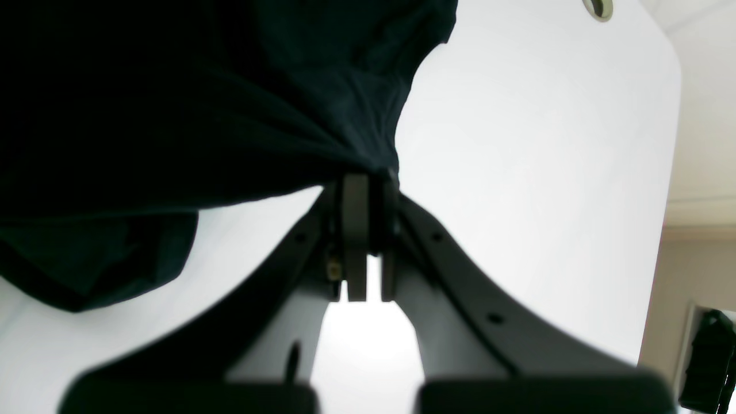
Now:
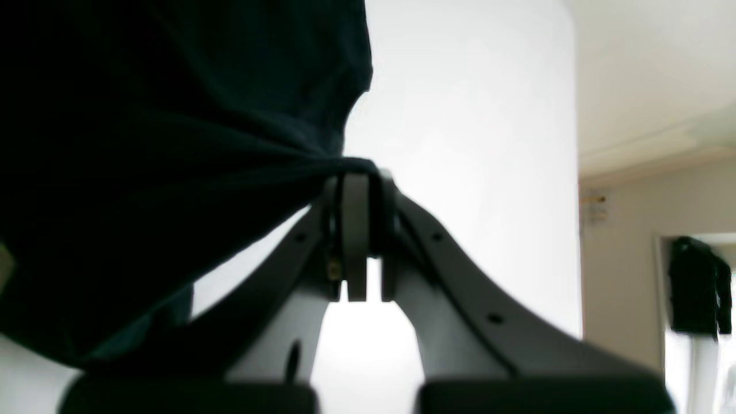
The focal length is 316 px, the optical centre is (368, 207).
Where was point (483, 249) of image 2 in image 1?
[548, 296]
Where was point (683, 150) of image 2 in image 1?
out of view
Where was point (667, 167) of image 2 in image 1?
[724, 236]
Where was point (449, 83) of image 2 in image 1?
[554, 110]
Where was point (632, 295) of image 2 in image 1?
[647, 357]
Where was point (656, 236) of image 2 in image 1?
[692, 303]
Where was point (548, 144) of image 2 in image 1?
[636, 197]
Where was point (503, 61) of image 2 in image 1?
[612, 97]
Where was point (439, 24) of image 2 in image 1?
[557, 44]
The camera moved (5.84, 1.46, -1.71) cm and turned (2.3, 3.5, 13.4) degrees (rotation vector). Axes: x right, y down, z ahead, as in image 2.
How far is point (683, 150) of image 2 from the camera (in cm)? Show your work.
In image 1: out of view, so can't triangulate
Depth ≈ 123.0 cm
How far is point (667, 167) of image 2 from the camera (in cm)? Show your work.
In image 1: (724, 236)
Lens distortion: too large to triangulate
Depth ≈ 137.5 cm
